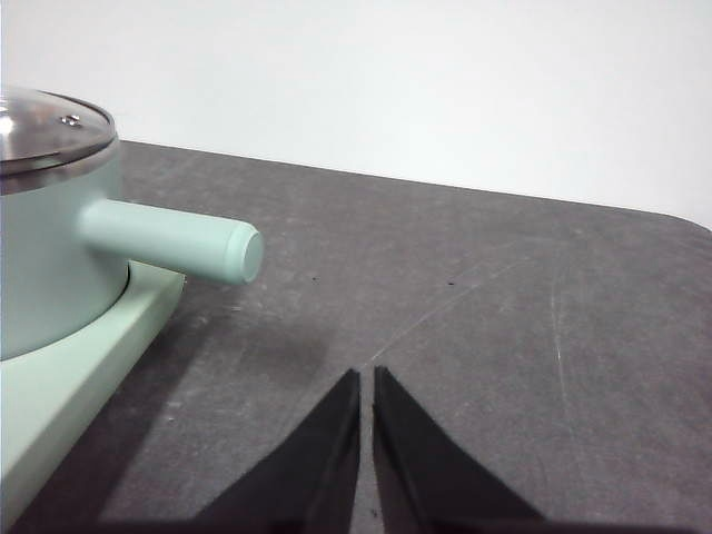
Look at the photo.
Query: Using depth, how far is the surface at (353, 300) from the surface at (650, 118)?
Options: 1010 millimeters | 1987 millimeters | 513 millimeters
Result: 513 millimeters
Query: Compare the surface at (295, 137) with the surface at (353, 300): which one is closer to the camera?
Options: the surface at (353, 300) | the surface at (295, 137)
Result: the surface at (353, 300)
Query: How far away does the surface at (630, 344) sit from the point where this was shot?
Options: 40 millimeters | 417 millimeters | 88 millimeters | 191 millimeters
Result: 417 millimeters
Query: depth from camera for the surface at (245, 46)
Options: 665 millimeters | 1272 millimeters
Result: 665 millimeters
